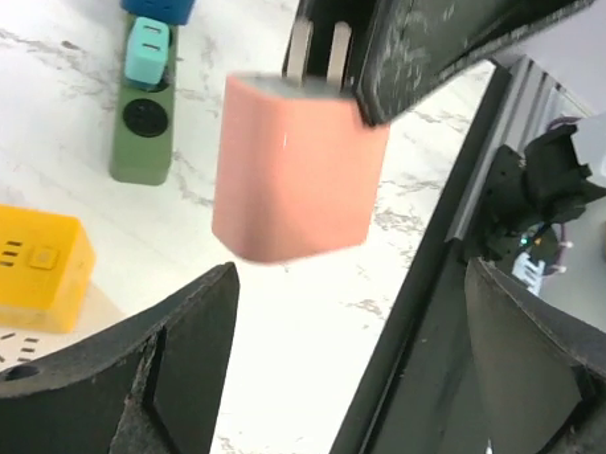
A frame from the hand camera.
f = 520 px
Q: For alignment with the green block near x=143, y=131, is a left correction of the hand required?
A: Yep.
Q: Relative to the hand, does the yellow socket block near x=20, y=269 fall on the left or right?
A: Left.
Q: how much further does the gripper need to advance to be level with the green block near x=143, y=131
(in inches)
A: 9.4 inches.
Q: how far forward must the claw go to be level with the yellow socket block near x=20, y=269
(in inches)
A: 3.1 inches.
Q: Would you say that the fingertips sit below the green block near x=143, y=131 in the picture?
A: Yep.
